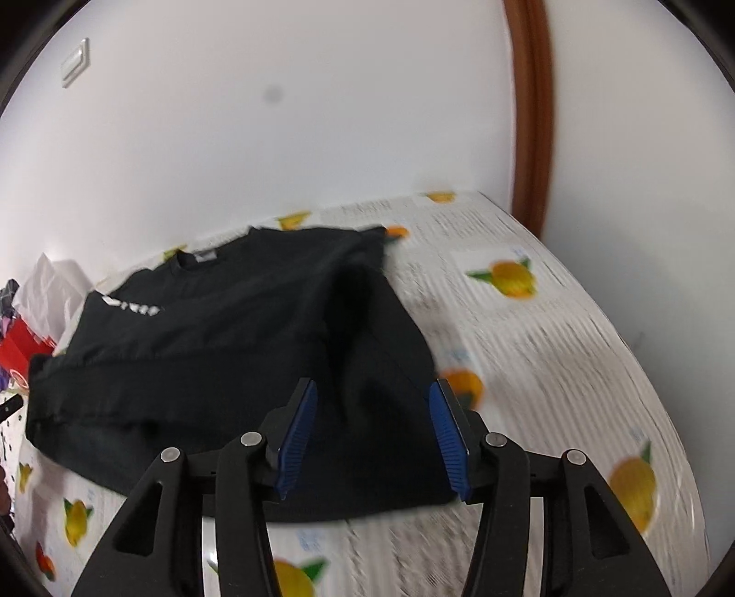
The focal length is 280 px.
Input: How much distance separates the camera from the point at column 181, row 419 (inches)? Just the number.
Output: 6.8
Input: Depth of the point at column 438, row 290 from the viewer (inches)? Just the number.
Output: 10.6
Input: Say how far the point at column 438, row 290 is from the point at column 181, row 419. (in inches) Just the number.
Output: 10.1
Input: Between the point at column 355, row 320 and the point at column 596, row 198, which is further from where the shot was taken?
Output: point at column 596, row 198
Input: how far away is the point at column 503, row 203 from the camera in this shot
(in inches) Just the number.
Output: 18.7
